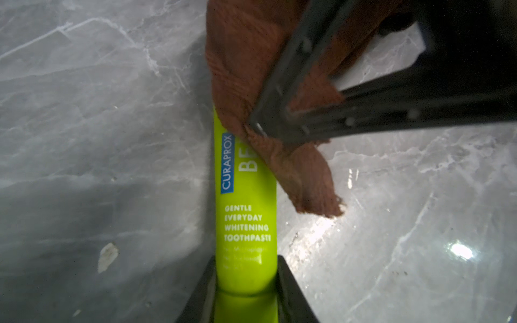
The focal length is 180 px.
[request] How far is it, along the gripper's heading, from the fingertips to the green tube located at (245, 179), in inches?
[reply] 0.5 inches
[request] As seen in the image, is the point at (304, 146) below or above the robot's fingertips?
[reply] above
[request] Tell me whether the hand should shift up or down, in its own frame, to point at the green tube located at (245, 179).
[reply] up
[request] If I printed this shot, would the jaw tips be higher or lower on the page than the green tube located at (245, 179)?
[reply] lower
